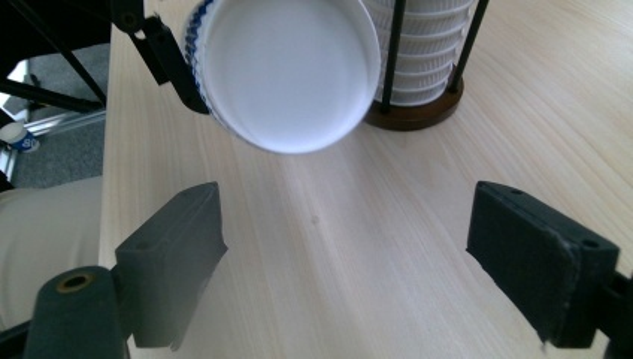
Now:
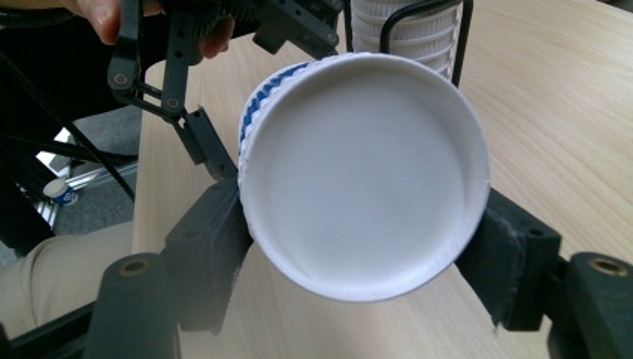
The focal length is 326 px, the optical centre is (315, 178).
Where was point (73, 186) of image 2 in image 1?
[33, 131]
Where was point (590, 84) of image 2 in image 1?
[600, 57]
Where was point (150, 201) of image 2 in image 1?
[121, 156]
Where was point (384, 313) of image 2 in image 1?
[378, 288]
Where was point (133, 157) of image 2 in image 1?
[101, 104]
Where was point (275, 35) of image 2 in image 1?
moved
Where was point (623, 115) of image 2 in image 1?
[630, 94]
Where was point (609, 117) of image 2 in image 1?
[617, 94]
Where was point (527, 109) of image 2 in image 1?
[534, 81]
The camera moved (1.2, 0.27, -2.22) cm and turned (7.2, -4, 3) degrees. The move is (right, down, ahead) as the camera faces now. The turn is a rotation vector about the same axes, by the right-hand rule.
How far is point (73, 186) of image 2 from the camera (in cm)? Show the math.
In image 1: (33, 131)
Lens distortion: small
With the camera's turn undone = (33, 131) rotated by (-7.2, 4, -3) degrees = (71, 187)
Disparity in x = 71 − 73 = -2 px, too small to triangulate
Estimated depth ≈ 134.5 cm
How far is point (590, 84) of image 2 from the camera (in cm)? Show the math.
In image 1: (600, 57)
Lens distortion: small
With the camera's turn undone = (600, 57) rotated by (-7.2, 4, -3) degrees = (623, 80)
Disparity in x = 623 − 590 = 33 px
Pixels from centre = 623 − 315 = 308 px
Depth = (focal length × move right − pixels from centre × move ahead) / disparity = (326 × 1.2 − 308 × (-2.22)) / 33 = (391.2 − (-683.76)) / 33 = 1074.96 / 33 = 32.6 cm
